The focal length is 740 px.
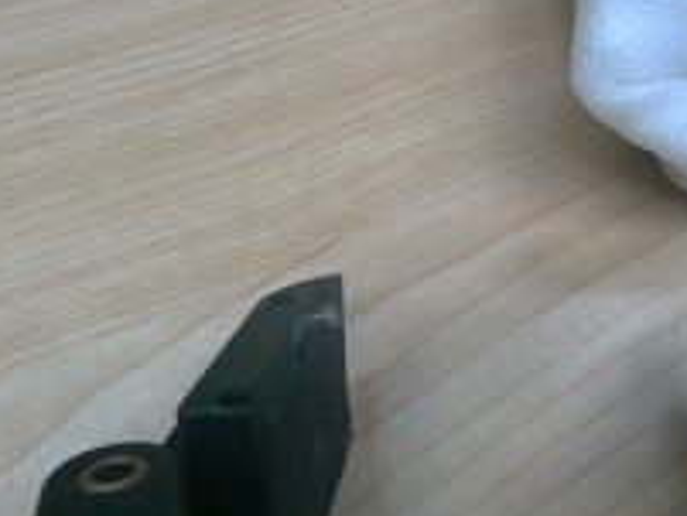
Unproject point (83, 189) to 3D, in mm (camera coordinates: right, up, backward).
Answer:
(-44, 11, -139)

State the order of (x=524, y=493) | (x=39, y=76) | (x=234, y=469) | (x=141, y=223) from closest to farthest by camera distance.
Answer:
1. (x=234, y=469)
2. (x=524, y=493)
3. (x=141, y=223)
4. (x=39, y=76)

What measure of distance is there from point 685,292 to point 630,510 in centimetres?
3.7

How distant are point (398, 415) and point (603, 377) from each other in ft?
0.102

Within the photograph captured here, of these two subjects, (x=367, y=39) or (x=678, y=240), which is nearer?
(x=678, y=240)

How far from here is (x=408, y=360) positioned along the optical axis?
112 mm

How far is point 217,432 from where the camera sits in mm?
68

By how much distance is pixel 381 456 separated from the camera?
4.10 inches

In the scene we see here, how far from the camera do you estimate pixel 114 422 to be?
0.113 metres

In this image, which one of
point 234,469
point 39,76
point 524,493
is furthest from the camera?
point 39,76

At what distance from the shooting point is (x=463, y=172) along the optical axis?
0.427 ft

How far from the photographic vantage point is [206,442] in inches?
2.68

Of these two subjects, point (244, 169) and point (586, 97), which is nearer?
point (586, 97)

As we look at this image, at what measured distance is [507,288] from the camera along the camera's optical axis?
116 mm

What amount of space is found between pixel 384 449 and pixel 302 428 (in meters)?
0.032

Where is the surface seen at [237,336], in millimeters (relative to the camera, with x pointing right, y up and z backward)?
(-11, -9, -83)

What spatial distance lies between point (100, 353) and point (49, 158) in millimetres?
43

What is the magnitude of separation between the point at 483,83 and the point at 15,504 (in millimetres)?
104

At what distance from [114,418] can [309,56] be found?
0.078 m

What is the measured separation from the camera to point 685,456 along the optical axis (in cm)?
9.7

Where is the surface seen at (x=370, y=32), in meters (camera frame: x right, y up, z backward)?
(0.006, 0.045, -0.153)

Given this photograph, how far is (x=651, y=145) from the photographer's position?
105 millimetres

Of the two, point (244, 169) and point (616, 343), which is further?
point (244, 169)
